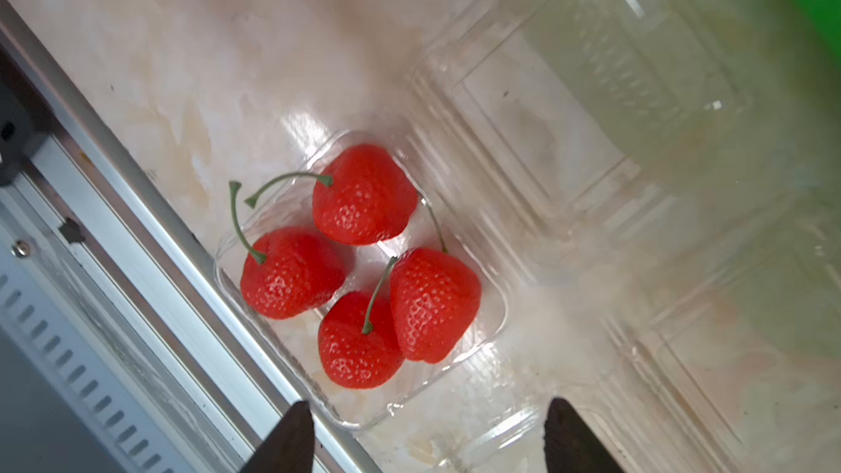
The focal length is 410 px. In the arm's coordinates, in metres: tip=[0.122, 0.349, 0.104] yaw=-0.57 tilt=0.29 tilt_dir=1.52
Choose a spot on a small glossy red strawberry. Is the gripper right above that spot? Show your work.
Small glossy red strawberry: at (436, 288)
Spot straight below the gripper: (448, 299)
Gap right in the picture ≈ -0.004 m
Gap up in the picture ≈ 0.003 m
Picture right, in the arm's axes = (cos(yaw), sin(yaw)) = (cos(-0.57), sin(-0.57)) = (0.842, -0.540)
Picture up, in the arm's axes = (-sin(yaw), cos(yaw)) = (0.540, 0.842)
Move = gap right × picture right + gap up × picture up = -0.004 × (0.842, -0.540) + 0.003 × (0.540, 0.842) = (-0.002, 0.005) m
Goal = tip + move = (0.122, 0.349) + (-0.002, 0.005) = (0.120, 0.354) m
Length of the move = √((-0.002)² + 0.005²) = 0.005 m
Lined up (within 0.02 m)? 0.005 < 0.02, so yes
